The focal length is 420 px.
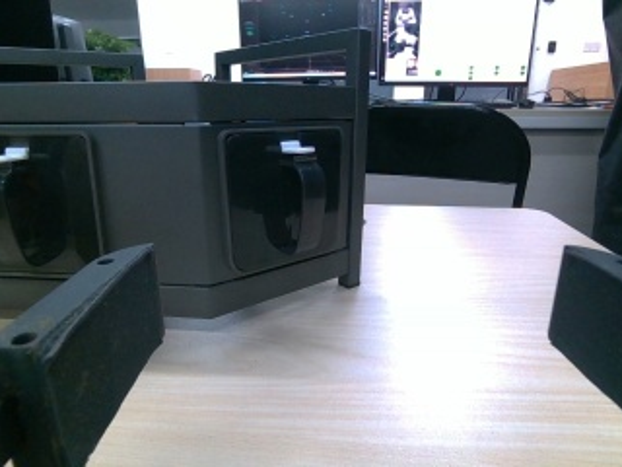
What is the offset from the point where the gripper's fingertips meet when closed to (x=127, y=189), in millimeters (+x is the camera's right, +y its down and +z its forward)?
(-110, -30, 119)

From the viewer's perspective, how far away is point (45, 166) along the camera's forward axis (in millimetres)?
233

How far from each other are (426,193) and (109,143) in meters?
1.127

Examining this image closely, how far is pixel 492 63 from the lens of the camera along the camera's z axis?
170.5 cm

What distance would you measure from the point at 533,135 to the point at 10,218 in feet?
5.330

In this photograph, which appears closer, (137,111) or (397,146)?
(137,111)

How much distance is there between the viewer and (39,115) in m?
0.225

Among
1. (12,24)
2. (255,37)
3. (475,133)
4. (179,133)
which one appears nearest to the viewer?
(179,133)

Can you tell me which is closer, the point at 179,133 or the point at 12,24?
the point at 179,133

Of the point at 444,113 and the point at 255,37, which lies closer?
the point at 444,113

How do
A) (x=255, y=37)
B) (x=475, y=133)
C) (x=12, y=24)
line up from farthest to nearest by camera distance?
(x=255, y=37)
(x=12, y=24)
(x=475, y=133)

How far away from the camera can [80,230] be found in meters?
0.241

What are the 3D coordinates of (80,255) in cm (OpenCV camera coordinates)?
(-13.4, 1.3, 24.7)

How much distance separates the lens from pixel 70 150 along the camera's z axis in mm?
229

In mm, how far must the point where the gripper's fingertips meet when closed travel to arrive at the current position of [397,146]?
950

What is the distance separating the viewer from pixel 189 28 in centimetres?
377.2

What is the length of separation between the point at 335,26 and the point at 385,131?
104.4 centimetres

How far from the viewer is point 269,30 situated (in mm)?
1864

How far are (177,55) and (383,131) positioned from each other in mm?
3486

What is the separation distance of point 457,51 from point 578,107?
51.5 centimetres

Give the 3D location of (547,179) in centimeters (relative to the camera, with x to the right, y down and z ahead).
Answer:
(86.3, -19.5, 152.9)

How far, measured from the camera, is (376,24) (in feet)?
5.906

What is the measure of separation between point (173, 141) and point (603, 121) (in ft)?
5.417

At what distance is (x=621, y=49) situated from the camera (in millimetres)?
1172

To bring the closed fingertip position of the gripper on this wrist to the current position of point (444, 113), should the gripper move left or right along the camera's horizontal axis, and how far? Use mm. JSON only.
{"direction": "right", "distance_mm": 287}

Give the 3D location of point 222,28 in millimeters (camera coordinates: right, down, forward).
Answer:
(-768, -1785, 3676)
